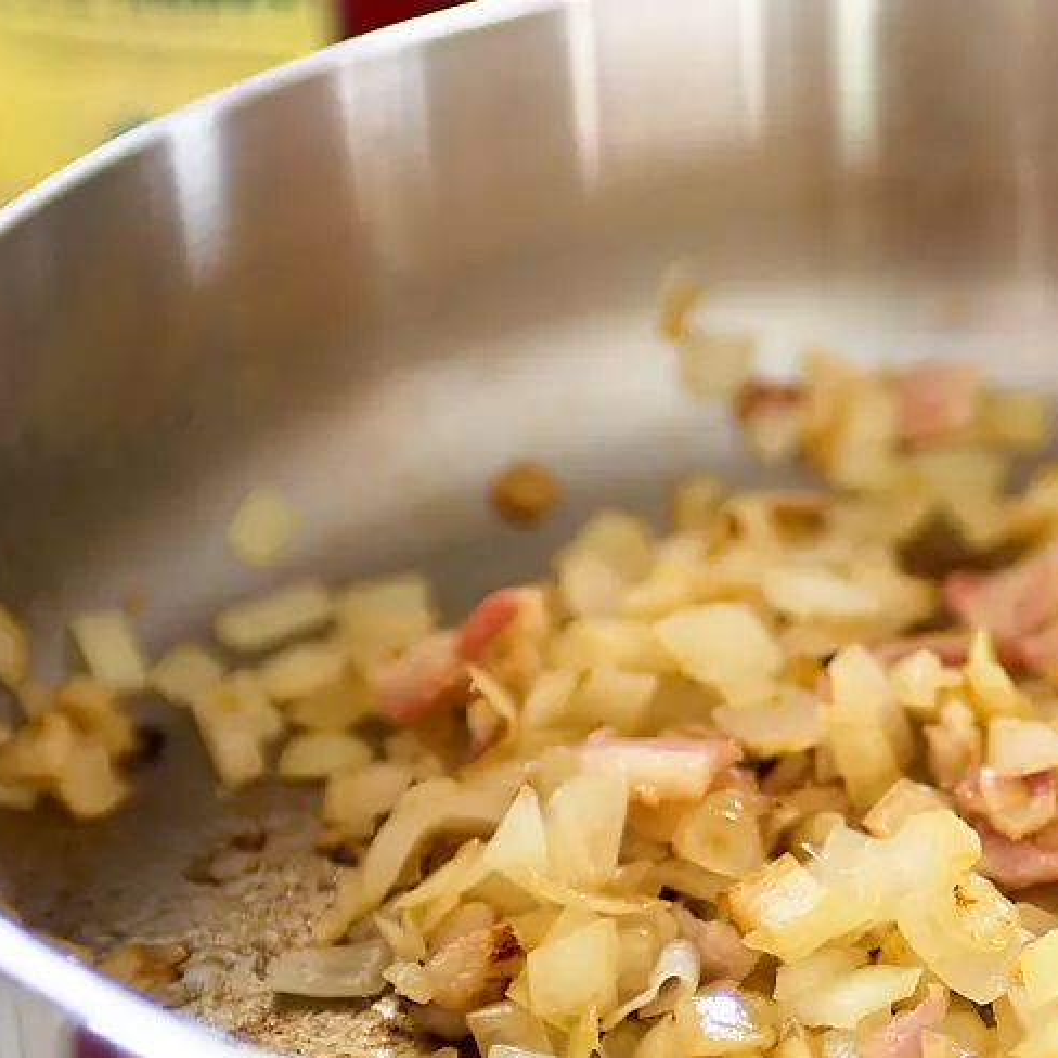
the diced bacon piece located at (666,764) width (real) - 8 mm
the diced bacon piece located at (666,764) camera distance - 408 mm
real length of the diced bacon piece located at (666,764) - 19 mm
